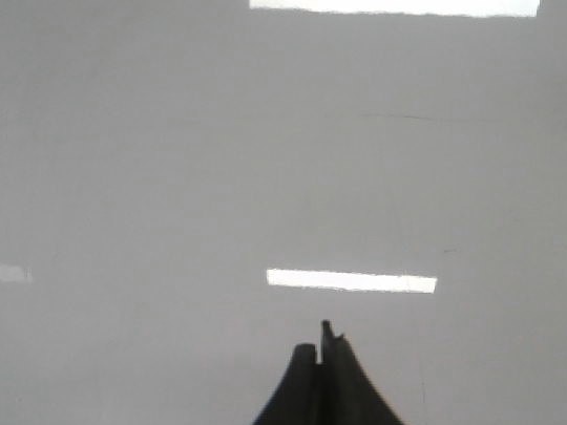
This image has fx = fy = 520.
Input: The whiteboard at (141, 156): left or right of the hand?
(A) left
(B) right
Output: (A)
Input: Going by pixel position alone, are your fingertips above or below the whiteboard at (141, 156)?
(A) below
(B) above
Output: (A)
